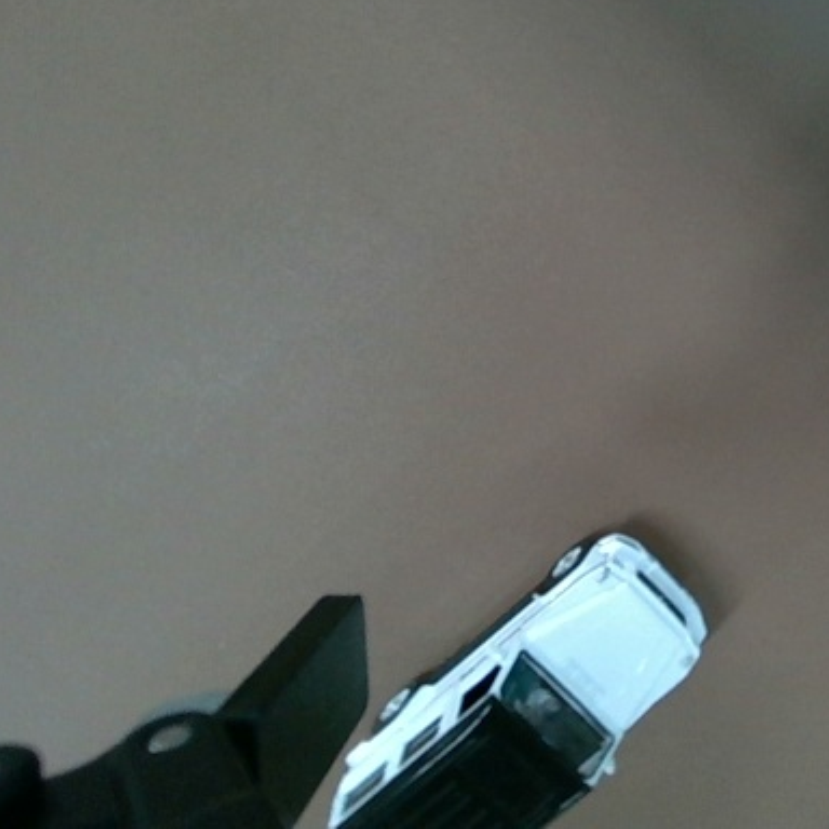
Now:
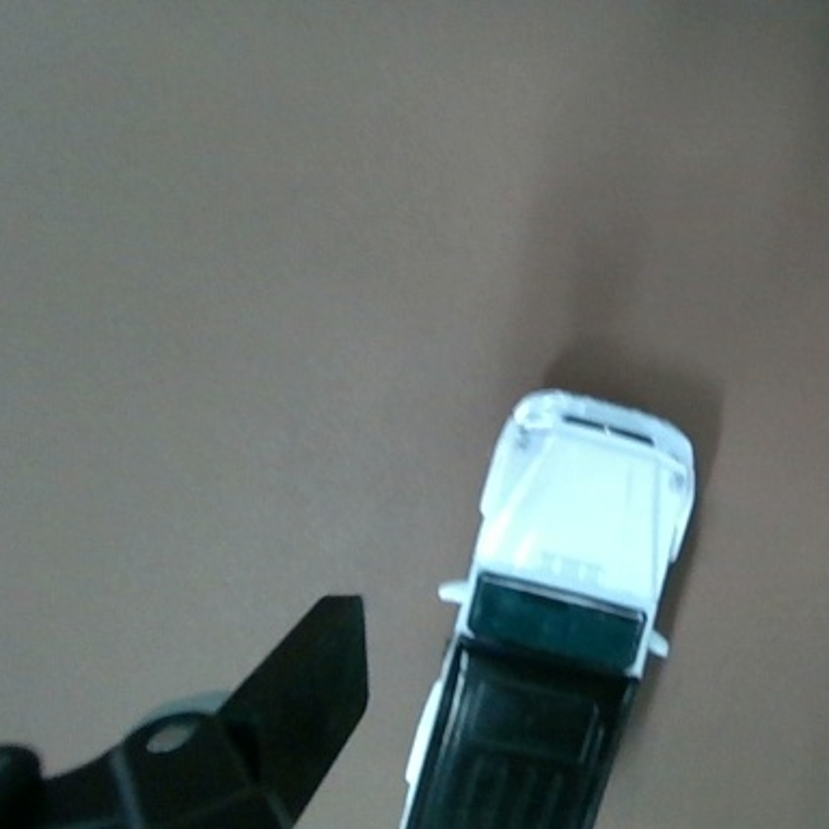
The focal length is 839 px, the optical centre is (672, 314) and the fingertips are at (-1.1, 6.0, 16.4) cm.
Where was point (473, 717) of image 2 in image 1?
[469, 753]
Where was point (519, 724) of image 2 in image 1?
[495, 775]
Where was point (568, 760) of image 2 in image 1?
[512, 818]
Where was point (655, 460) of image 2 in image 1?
[681, 637]
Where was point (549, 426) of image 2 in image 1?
[625, 576]
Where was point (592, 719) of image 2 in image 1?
[544, 801]
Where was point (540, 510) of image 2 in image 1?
[588, 629]
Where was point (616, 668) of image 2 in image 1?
[576, 772]
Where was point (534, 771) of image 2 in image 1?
[484, 813]
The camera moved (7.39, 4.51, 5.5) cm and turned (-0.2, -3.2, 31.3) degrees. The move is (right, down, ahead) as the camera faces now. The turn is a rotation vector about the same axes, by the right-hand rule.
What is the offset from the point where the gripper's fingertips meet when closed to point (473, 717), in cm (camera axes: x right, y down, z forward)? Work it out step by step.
Match in image 1: (469, 753)
Lens distortion: small
Corrected for the turn = (469, 753) rotated by (0.2, 3.2, -31.3) degrees = (770, 777)
Parallax in x = 770 − 473 = 297 px
Pixels from centre = 770 − 672 = 98 px
Depth = (focal length × move right − pixels from centre × move ahead) / parallax = (839 × 7.39 − 98 × 5.5) / 297 = (6200.21 − 539) / 297 = 5661.21 / 297 = 19.1 cm
Right of the camera = (x − centre x) × depth / focal length = (473 − 672) × 19.1 / 839 = -4.5 cm
Down from the camera = (y − centre y) × depth / focal length = (717 − 314) × 19.1 / 839 = 9.2 cm
From the fingertips = (right, down, depth) − fingertips = (-4.5, 9.2, 19.1) − (-1.1, 6.0, 16.4) = (-3.4, 3.2, 2.7) cm
If I closed now, would that point be between the fingertips? no
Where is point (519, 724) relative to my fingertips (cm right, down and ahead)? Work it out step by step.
Match in image 1: (495, 775)
Lens distortion: small
Corrected for the turn = (495, 775) rotated by (0.2, 3.2, -31.3) degrees = (804, 783)
Parallax in x = 804 − 519 = 285 px
Pixels from centre = 804 − 672 = 132 px
Depth = (focal length × move right − pixels from centre × move ahead) / parallax = (839 × 7.39 − 132 × 5.5) / 285 = (6200.21 − 726) / 285 = 5474.21 / 285 = 19.2 cm
Right of the camera = (x − centre x) × depth / focal length = (519 − 672) × 19.2 / 839 = -3.5 cm
Down from the camera = (y − centre y) × depth / focal length = (724 − 314) × 19.2 / 839 = 9.4 cm
From the fingertips = (right, down, depth) − fingertips = (-3.5, 9.4, 19.2) − (-1.1, 6.0, 16.4) = (-2.4, 3.4, 2.8) cm
If I closed now, would that point be between the fingertips? no
